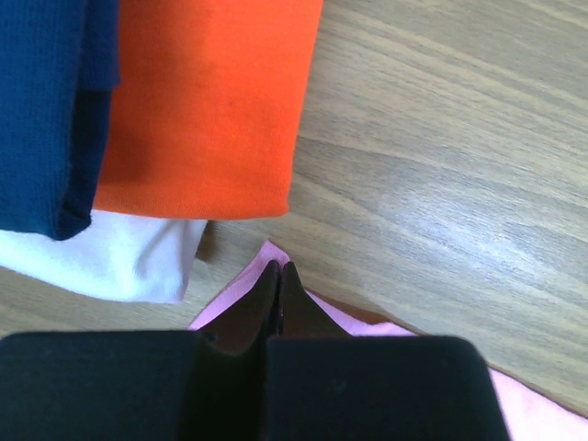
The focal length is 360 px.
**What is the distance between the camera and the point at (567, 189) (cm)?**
14.5 centimeters

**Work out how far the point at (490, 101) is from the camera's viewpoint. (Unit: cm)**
14.0 centimeters

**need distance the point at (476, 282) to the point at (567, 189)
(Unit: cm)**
5.2 centimeters

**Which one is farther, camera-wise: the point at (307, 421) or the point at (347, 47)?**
the point at (347, 47)

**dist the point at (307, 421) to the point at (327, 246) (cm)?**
12.4 centimeters

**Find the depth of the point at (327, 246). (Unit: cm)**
15.2 centimeters

